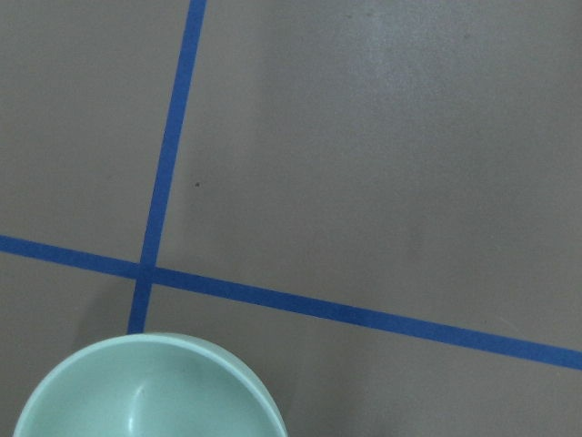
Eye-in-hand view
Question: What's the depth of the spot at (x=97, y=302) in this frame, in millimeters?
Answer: 253 mm.

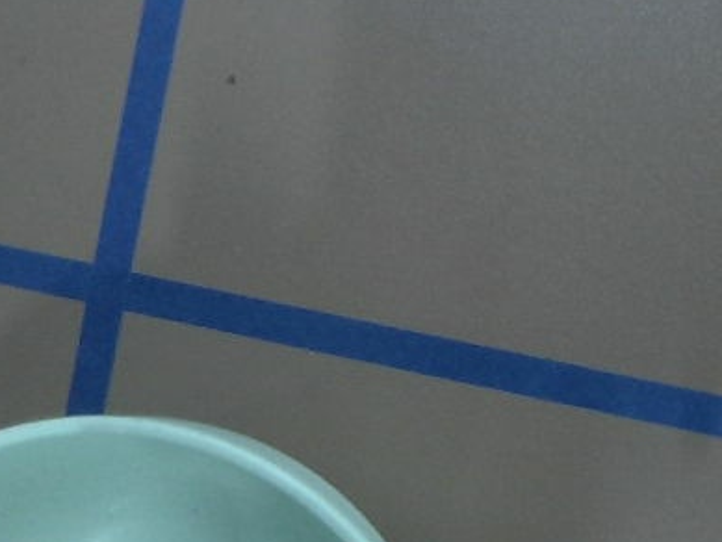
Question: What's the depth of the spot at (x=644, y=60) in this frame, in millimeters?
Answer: 201 mm.

